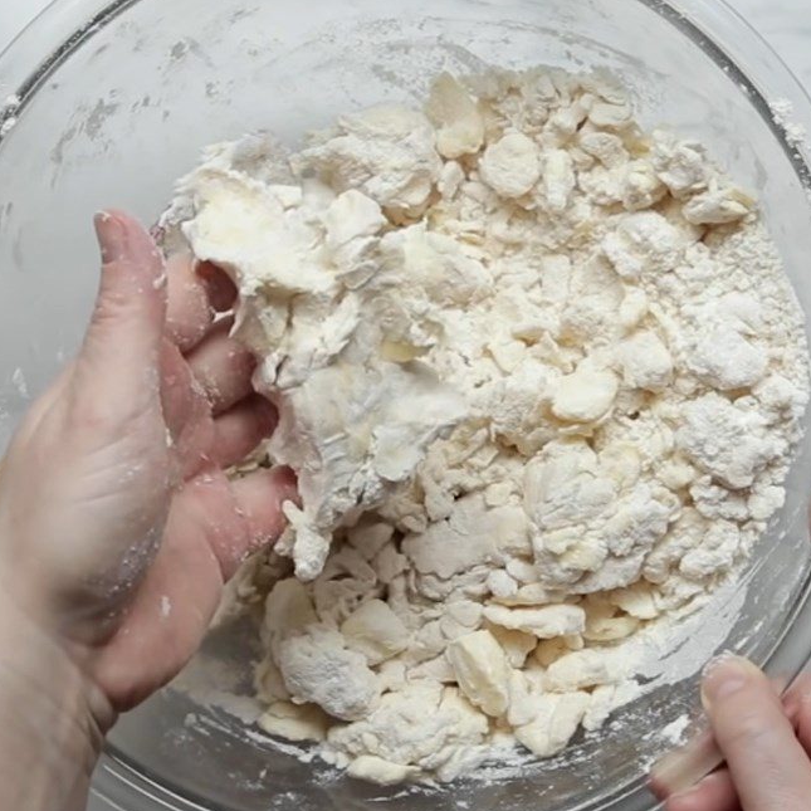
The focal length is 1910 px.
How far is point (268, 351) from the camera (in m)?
0.543
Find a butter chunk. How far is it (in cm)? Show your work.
Position in the image: (538, 619)
Endpoints: (484, 616), (585, 623)
Apparent size = √((585 − 484)² + (623 − 616)²) = 101 px
Actual size ≈ 3.1 cm
Depth = focal length × actual size ÷ apparent size = 1910 × 3.1 ÷ 101 = 58.6 cm
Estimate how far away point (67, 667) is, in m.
0.511
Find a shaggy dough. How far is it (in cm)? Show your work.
Position in the image: (496, 405)
Endpoints: (455, 772), (531, 73)
Apparent size = √((531 − 455)² + (772 − 73)²) = 703 px
Actual size ≈ 21.6 cm
Depth = focal length × actual size ÷ apparent size = 1910 × 21.6 ÷ 703 = 58.7 cm
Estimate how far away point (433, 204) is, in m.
0.607
